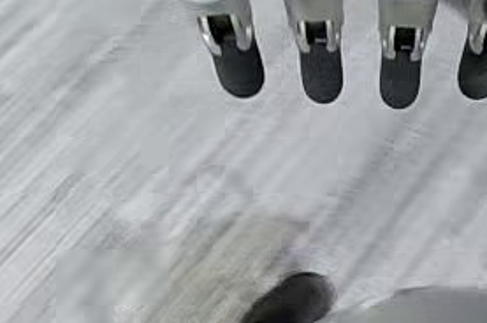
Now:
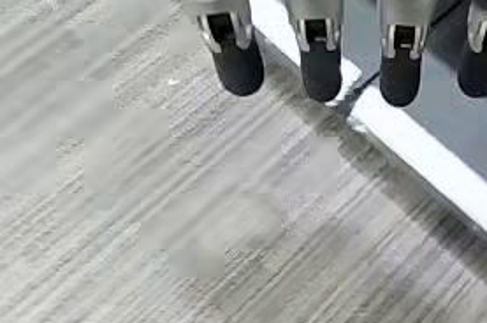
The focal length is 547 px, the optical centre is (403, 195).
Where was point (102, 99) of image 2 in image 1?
out of view
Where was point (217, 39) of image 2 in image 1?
on the gripper
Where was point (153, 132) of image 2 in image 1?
out of view
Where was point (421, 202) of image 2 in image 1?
out of view
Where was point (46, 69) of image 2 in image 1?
out of view
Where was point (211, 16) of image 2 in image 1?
on the gripper
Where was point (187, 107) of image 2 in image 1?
out of view
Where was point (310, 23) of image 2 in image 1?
on the gripper
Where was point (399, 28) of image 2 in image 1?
on the gripper
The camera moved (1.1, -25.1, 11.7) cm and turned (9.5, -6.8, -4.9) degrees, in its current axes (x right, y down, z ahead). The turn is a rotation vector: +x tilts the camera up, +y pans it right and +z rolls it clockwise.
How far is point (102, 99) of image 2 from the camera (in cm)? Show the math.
Match in image 1: out of view, so can't triangulate
Estimated depth ≈ 67.7 cm
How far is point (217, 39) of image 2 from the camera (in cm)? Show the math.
Match in image 1: it moves with the camera, so can't triangulate
Estimated depth ≈ 16.6 cm
